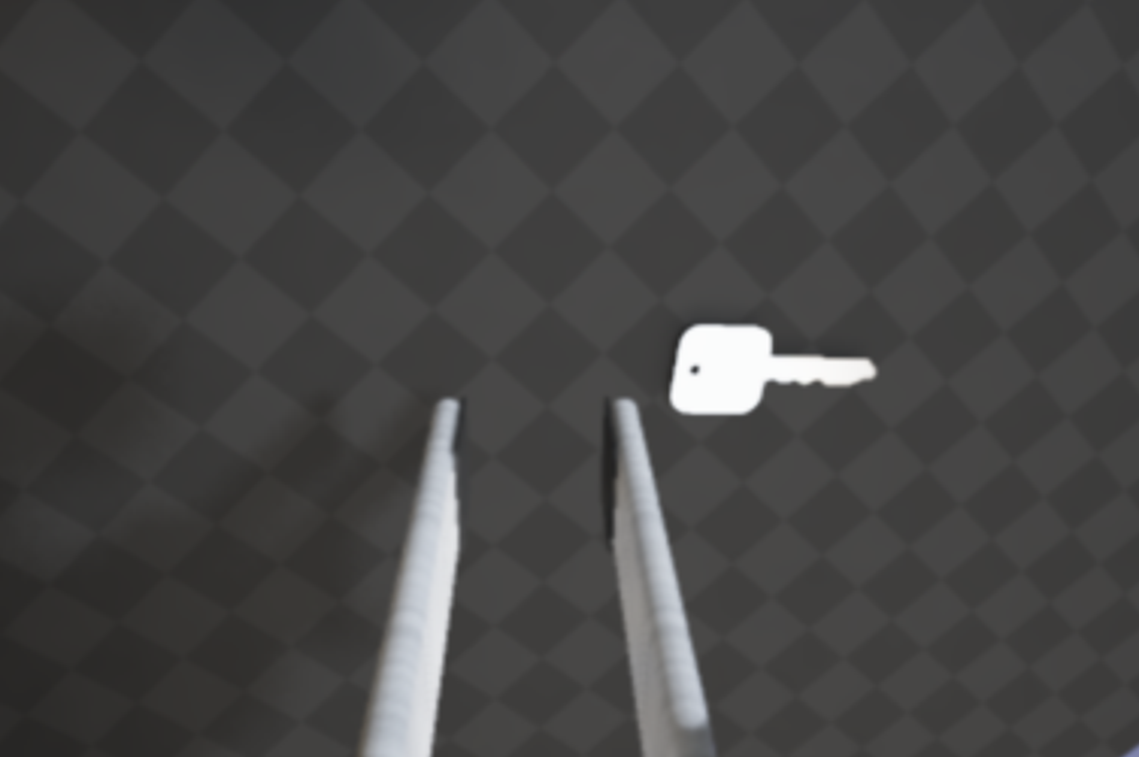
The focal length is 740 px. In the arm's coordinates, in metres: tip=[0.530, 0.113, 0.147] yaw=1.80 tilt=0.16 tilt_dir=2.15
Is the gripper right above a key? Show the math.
Key: pixel (743, 367)
Spot straight below the gripper: (492, 290)
Gap right in the image ≈ 0.067 m
Gap up in the image ≈ -0.025 m
Image right, in the arm's axes = (cos(yaw), sin(yaw)) = (cos(1.80), sin(1.80)) = (-0.227, 0.974)
Image up, in the arm's axes = (-sin(yaw), cos(yaw)) = (-0.974, -0.227)
Move = gap right × image right + gap up × image up = 0.067 × (-0.227, 0.974) + (-0.025) × (-0.974, -0.227) = (0.009, 0.071) m
Target = tip + move = (0.530, 0.113) + (0.009, 0.071) = (0.539, 0.184) m
Distance to move = √(0.009² + 0.071²) = 0.072 m
Lined up (within 0.02 m)? 0.072 ≥ 0.02, so no
